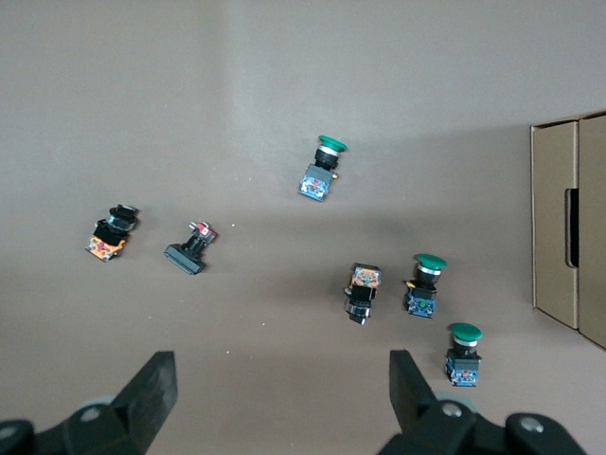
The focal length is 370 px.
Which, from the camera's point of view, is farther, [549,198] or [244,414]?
[244,414]

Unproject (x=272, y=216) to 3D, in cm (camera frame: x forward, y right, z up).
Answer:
(49.3, -4.5, 1.7)

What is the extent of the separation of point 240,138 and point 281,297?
0.722 ft

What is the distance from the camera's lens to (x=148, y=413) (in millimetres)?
125

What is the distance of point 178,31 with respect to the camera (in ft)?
1.524

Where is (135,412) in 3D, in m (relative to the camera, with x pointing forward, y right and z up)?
(0.117, -0.055, -0.059)

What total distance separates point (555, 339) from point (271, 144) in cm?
47.0

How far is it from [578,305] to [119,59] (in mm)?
630

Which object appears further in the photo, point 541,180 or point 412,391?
point 541,180

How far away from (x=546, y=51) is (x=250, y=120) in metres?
0.380

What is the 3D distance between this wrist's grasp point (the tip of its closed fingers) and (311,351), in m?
0.371

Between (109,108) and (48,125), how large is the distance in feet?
0.289

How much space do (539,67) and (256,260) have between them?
43.7 centimetres

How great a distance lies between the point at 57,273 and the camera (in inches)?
20.34

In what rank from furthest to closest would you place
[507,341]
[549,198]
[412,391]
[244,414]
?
[244,414], [507,341], [549,198], [412,391]

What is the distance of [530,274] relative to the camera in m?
0.489

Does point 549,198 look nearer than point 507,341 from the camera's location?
Yes

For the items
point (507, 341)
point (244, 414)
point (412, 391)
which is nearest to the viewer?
point (412, 391)

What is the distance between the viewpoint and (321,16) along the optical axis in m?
0.455

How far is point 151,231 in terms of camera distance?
502mm

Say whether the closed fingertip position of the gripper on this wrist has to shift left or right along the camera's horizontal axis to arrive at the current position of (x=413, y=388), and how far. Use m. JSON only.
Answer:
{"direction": "right", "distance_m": 0.046}

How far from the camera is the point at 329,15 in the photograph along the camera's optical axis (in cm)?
45.4

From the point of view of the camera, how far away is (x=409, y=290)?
487 mm

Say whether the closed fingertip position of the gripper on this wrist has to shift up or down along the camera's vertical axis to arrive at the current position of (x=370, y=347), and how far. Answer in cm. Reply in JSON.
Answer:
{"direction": "down", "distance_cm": 10.6}

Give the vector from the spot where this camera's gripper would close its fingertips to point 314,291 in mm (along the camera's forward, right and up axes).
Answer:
(341, 24, -26)

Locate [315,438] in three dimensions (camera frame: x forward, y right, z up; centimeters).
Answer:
(53.6, 1.5, -30.8)

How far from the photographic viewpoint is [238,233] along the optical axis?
498 mm
